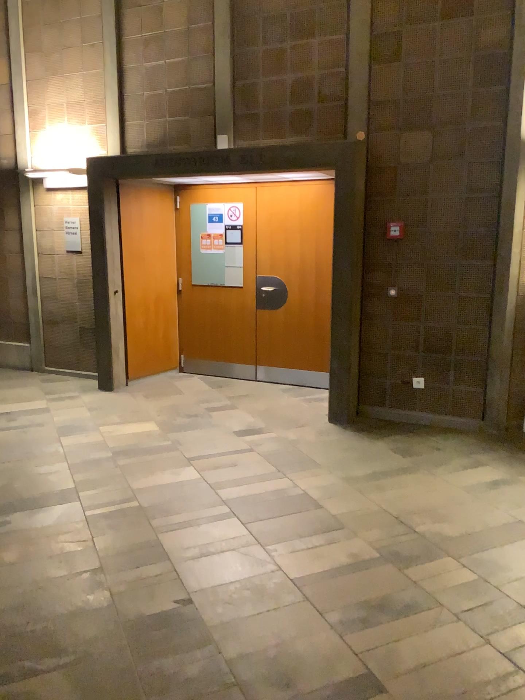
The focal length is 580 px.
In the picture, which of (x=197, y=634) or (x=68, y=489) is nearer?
(x=197, y=634)

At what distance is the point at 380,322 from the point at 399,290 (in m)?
0.32

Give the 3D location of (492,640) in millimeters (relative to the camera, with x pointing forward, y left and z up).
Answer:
(2227, -886, -1142)

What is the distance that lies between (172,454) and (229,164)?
7.93ft

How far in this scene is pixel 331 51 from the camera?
4695 mm

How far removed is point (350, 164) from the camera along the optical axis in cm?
467

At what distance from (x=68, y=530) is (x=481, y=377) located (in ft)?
10.8

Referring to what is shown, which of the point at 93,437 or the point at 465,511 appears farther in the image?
the point at 93,437

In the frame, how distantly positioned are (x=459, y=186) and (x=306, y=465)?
2.43 metres

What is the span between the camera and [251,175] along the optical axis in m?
4.75

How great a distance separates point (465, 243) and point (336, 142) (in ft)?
4.32

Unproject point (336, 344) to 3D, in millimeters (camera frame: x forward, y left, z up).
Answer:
(4820, -622, -19)

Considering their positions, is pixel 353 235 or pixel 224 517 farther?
pixel 353 235

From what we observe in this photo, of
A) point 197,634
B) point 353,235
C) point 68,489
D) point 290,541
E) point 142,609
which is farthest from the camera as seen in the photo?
point 353,235

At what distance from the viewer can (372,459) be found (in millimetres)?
4031

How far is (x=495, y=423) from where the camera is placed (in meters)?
4.63

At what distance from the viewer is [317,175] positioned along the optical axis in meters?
4.69

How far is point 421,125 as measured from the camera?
450 centimetres

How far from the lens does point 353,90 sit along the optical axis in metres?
4.67

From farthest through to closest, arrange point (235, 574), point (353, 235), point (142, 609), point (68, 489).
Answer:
point (353, 235), point (68, 489), point (235, 574), point (142, 609)

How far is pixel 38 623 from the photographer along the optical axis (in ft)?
7.52

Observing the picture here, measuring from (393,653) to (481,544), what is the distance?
3.30ft

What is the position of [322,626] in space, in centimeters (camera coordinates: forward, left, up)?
(228, -24, -112)
